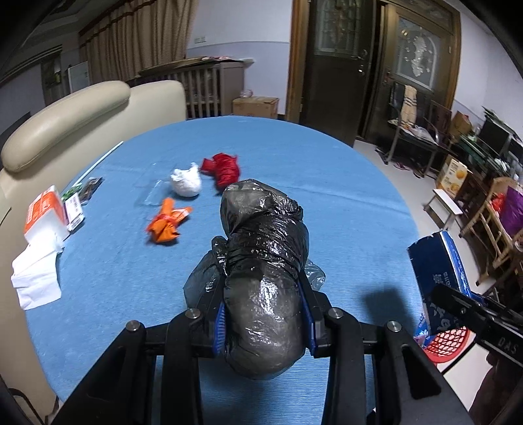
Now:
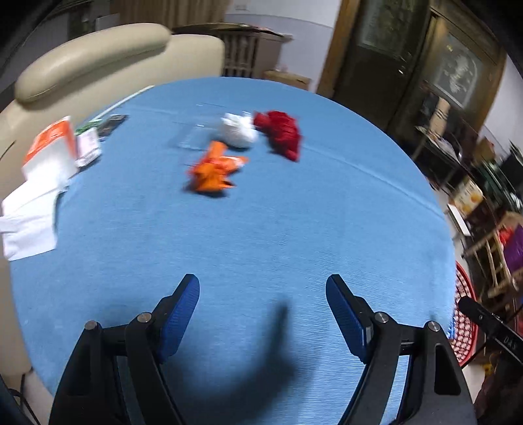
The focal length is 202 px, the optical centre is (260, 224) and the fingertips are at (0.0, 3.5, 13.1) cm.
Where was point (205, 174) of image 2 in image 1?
[158, 229]
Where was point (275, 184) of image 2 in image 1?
[217, 225]
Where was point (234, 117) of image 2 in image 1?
[179, 173]
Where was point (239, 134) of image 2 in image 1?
[184, 187]
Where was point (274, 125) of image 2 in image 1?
[217, 169]
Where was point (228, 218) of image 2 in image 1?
[181, 260]
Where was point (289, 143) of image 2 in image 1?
[229, 184]
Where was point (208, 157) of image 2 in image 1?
[161, 214]
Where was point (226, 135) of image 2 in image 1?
[176, 189]
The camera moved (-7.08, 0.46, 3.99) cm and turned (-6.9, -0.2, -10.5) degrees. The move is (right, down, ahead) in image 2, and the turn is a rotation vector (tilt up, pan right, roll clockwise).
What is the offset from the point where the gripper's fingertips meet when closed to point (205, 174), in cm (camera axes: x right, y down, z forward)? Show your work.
Same point in image 1: (158, 229)
Lens distortion: too large to triangulate
Depth ≈ 19.9 cm
Right of the camera ≈ -5.8 cm
Down from the camera ≈ -5.1 cm
Offset = (right, down, depth) − fingertips = (-5.8, -5.1, 19.9) − (0.0, 3.5, 13.1) = (-5.8, -8.6, 6.8) cm
Is that point where the fingertips would close? no
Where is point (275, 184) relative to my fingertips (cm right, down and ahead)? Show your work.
Same point in image 1: (217, 225)
Lens distortion: small
Corrected for the turn = (217, 225) rotated by (6.9, 0.2, 10.5) degrees = (220, 193)
Parallax in x = 220 − 275 = -55 px
Pixels from centre = 220 − 260 = -40 px
Depth = (focal length × move right − pixels from centre × move ahead) ÷ parallax = (202 × (-7.08) − (-40) × 3.99) ÷ (-55) = (-1430.16 − (-159.6)) ÷ (-55) = -1270.56 ÷ (-55) = 23.1 cm
Right of the camera = (x − centre x) × depth ÷ focal length = (275 − 260) × 23.1 ÷ 202 = 1.7 cm
Down from the camera = (y − centre y) × depth ÷ focal length = (184 − 224) × 23.1 ÷ 202 = -4.6 cm
Offset = (right, down, depth) − fingertips = (1.7, -4.6, 23.1) − (0.0, 3.5, 13.1) = (1.7, -8.1, 10.0) cm
Is that point where the fingertips would close? no
